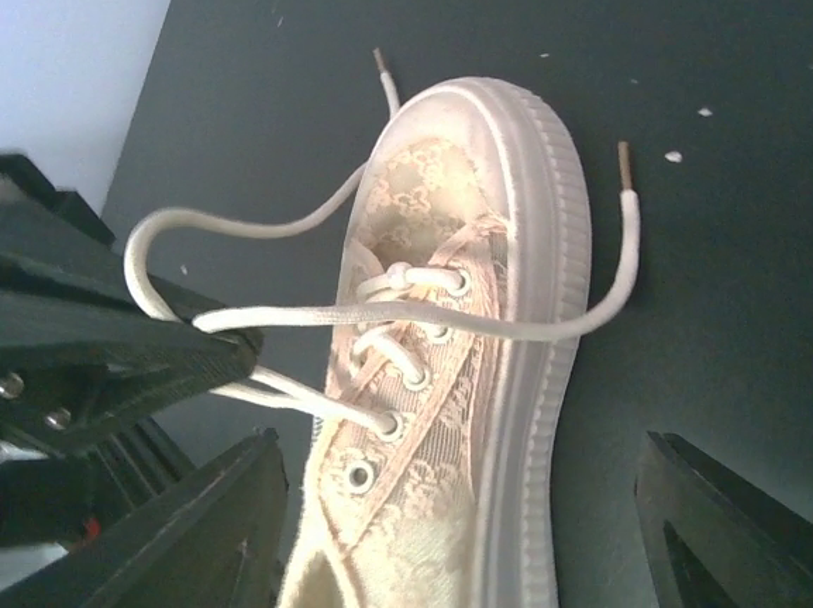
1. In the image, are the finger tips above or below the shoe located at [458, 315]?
below
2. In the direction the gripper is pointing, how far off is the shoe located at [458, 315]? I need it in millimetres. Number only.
66
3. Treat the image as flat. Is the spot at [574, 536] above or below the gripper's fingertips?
below
